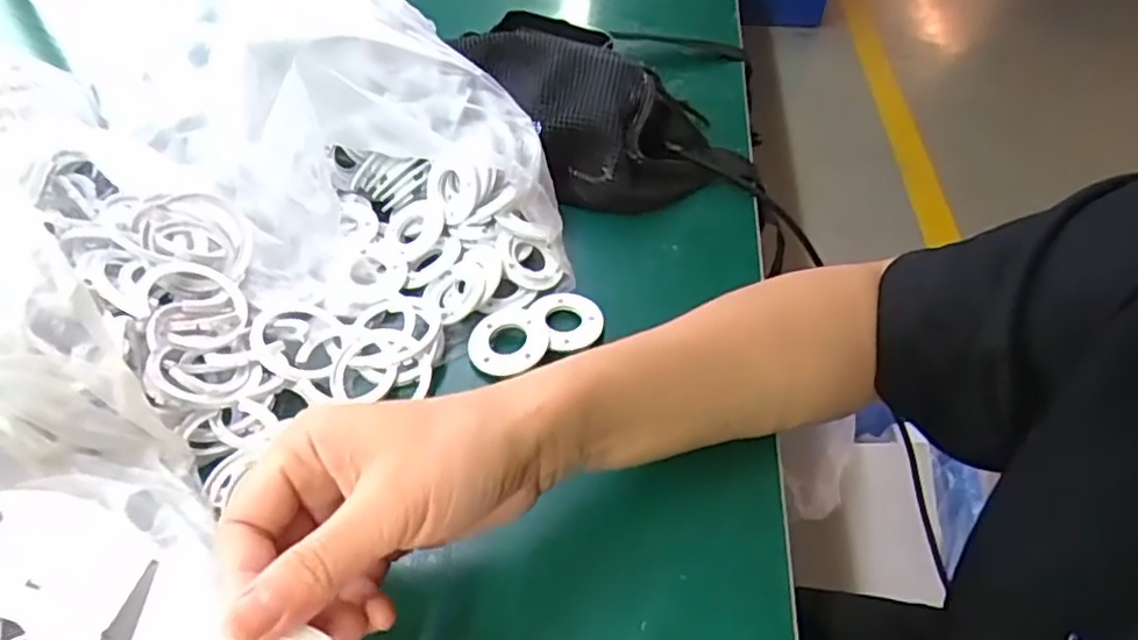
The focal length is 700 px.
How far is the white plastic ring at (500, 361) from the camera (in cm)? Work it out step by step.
Opposite edges: (468, 341), (549, 341)
Physical size ~ 4.6 cm
Apparent size = 549 - 468 = 81 px
Distance = focal length * physical size / apparent size = 700 * 4.6 / 81 = 39.8 cm
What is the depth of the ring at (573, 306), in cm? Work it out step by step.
Opposite edges: (531, 318), (604, 318)
Physical size ~ 4.2 cm
Apparent size = 604 - 531 = 73 px
Distance = focal length * physical size / apparent size = 700 * 4.2 / 73 = 40.3 cm
